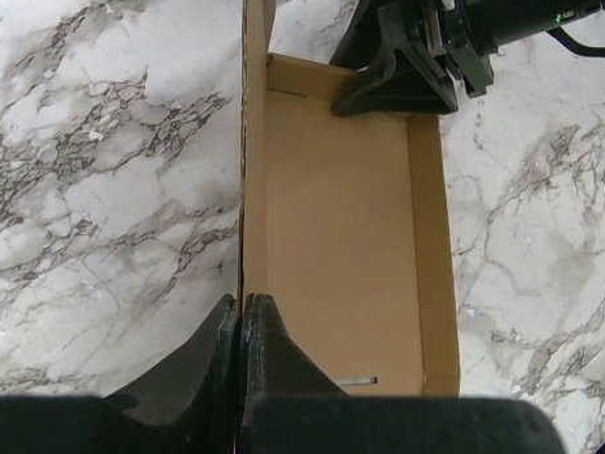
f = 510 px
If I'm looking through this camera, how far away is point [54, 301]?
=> Looks like 0.287 m.
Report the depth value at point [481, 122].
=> The camera is 0.420 m from point [481, 122].
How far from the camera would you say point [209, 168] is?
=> 0.334 m, roughly.
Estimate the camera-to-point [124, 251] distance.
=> The depth is 0.306 m.
